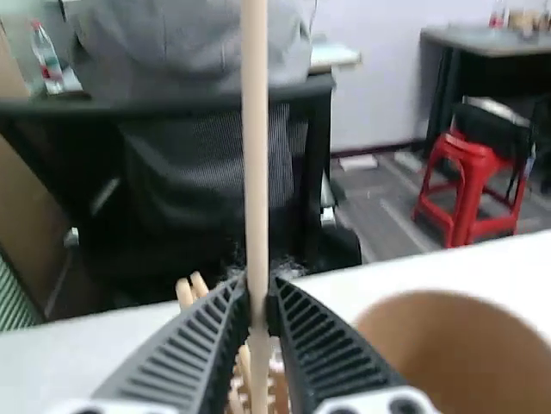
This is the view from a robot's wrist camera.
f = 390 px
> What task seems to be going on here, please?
Picking up or placing a thin wooden stick.
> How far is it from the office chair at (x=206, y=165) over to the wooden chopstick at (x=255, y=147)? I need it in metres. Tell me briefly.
approx 0.57 m
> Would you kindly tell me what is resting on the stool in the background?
A black item that looks like a bag is resting on the stool.
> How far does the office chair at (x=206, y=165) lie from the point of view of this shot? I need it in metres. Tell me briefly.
About 0.66 m.
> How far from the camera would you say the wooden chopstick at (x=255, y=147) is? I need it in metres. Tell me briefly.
Its depth is about 0.11 m.
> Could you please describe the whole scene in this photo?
A gripper with two dark ribbed fingers holds a thin, pale wooden stick upright over a white table, with more sticks and a blurry brown round object nearby. Behind the table is a dark mesh-backed office chair with grey fabric draped over it. Further back, there are a red stool, a dark desk and a pale wall.
